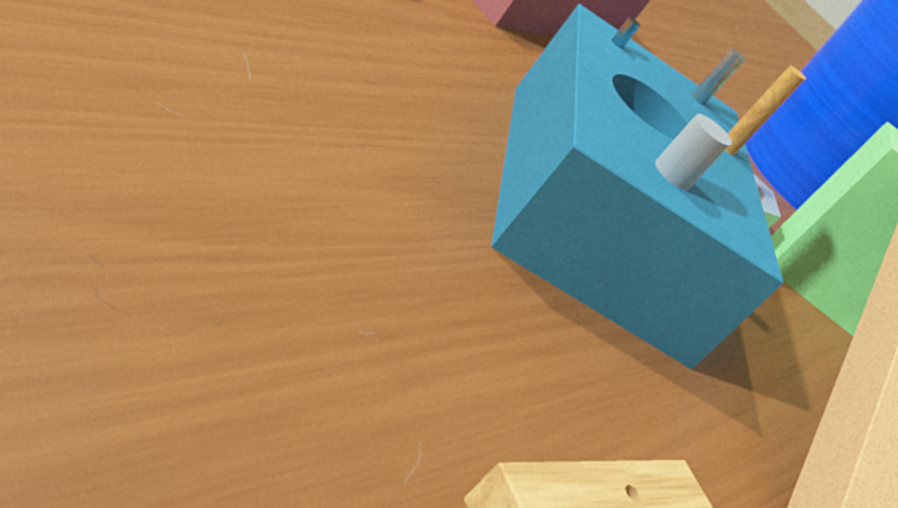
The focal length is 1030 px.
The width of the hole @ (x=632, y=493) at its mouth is 5 mm.
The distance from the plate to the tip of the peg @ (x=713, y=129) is 21 mm.
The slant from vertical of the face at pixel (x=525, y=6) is 0 degrees.
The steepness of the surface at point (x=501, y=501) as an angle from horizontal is 90 degrees.
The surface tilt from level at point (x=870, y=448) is 23 degrees.
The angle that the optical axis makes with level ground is 31 degrees.
